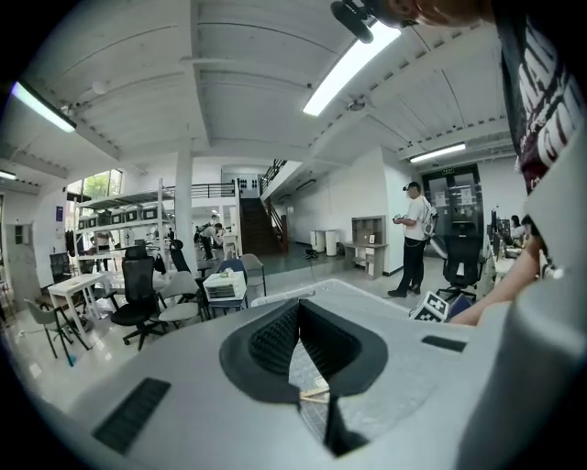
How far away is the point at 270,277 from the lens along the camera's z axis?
2.494 meters

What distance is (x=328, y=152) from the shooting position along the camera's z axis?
109.02 inches

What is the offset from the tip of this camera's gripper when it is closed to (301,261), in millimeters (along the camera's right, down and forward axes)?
(133, 635, 3189)

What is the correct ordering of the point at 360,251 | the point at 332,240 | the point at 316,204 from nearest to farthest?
the point at 360,251 → the point at 332,240 → the point at 316,204

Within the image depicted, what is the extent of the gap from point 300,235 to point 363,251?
10.319 feet

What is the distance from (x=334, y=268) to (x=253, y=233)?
289.6 centimetres

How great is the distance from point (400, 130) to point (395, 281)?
9.313 feet

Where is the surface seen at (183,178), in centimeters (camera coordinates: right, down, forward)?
(-180.7, -88.0, 180.3)

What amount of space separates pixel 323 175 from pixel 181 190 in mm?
3749

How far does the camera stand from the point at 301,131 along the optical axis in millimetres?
2086

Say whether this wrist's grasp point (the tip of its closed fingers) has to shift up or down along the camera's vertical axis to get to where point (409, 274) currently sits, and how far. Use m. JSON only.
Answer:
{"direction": "down", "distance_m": 0.556}

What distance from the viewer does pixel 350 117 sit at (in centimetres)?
152.4

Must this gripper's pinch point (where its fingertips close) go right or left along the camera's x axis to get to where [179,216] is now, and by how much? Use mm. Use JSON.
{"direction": "left", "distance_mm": 1844}

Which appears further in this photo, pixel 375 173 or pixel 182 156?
pixel 375 173

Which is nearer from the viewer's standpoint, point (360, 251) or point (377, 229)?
point (377, 229)

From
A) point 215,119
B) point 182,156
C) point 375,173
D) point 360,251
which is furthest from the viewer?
point 360,251

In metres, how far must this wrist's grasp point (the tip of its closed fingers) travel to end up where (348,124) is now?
2.364

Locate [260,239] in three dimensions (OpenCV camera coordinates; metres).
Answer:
(-1.164, 0.215, 4.580)

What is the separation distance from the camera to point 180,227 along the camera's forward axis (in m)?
1.816

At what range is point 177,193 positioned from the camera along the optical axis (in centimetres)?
177.6

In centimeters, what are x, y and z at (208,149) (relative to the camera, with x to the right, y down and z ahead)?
(-149.5, -144.3, 194.5)

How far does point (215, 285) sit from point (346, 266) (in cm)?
285.6

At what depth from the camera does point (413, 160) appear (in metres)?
2.203

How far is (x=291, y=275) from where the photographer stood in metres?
2.666

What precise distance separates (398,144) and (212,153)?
3.721 meters

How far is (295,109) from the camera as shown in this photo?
1.556 m

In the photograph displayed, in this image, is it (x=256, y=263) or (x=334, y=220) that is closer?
(x=256, y=263)
